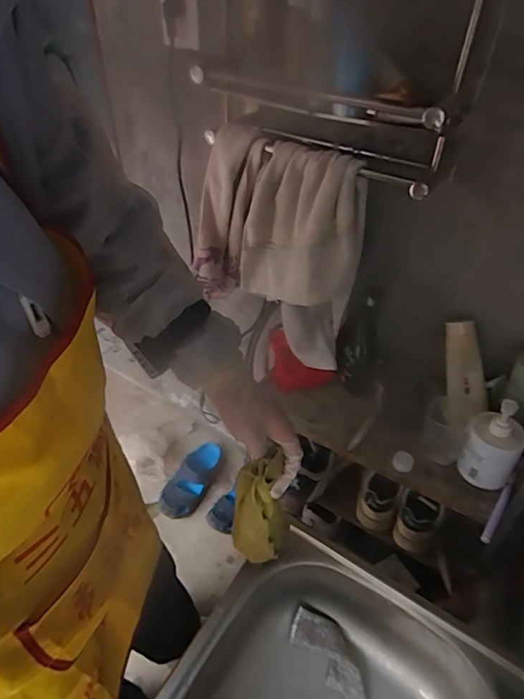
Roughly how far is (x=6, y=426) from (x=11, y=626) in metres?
0.258

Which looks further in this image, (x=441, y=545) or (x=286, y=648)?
(x=441, y=545)

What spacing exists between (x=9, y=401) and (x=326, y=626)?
64.0 centimetres

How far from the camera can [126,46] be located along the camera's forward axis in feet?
2.813

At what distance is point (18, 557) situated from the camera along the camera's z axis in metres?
0.362

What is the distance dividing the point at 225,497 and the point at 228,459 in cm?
16.4

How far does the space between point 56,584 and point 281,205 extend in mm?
604

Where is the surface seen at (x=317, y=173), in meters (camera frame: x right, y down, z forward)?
(0.084, -0.268, 0.687)

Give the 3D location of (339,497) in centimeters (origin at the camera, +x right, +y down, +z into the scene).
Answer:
(16.6, 31.5, 100.7)

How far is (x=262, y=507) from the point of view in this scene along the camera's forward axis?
1.664 ft

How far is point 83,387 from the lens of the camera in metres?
0.272

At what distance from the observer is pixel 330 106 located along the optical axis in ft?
1.998

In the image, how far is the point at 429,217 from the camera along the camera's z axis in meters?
0.760

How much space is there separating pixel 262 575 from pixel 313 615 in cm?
14.1

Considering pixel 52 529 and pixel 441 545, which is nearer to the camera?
pixel 52 529

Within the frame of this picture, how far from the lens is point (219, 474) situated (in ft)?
4.782

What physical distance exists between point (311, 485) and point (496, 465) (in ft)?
1.139

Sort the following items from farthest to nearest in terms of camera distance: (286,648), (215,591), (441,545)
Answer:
(215,591) → (441,545) → (286,648)

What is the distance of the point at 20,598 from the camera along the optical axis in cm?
37.2

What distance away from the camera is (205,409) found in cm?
154.2

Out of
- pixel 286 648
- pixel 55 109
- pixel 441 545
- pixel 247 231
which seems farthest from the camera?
pixel 441 545

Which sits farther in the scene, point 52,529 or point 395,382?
point 395,382

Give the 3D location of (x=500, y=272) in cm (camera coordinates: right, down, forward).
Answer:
(39.6, -12.9, 76.4)
